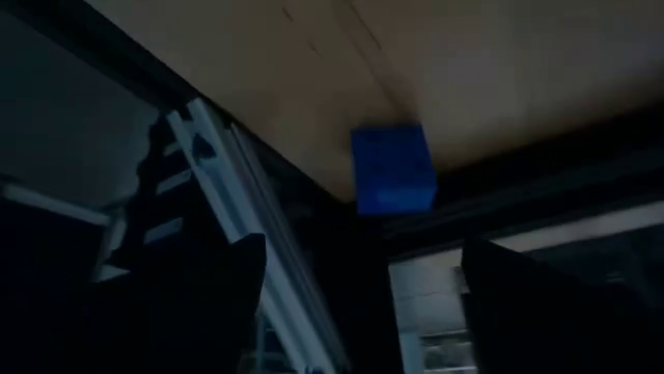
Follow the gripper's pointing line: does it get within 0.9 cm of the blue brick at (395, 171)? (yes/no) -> No
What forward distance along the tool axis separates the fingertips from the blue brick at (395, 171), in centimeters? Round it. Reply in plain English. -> In the pointing direction, the distance still to close between the jaws and the blue brick at (395, 171) is 3 cm.
